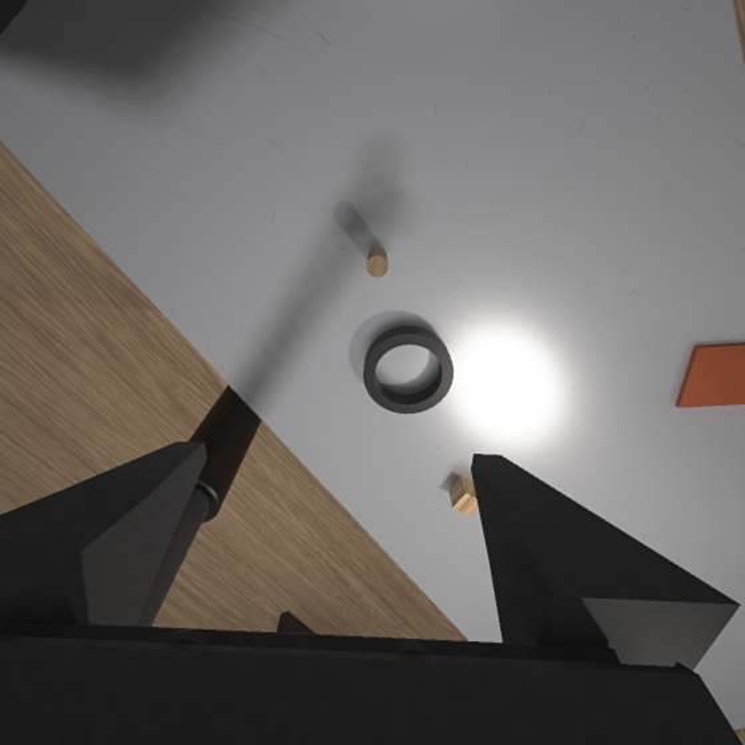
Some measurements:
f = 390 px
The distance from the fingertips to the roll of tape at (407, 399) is 0.36 meters.
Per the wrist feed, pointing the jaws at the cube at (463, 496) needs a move down.
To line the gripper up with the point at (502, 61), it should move 0.11 meters right and 0.16 meters up.
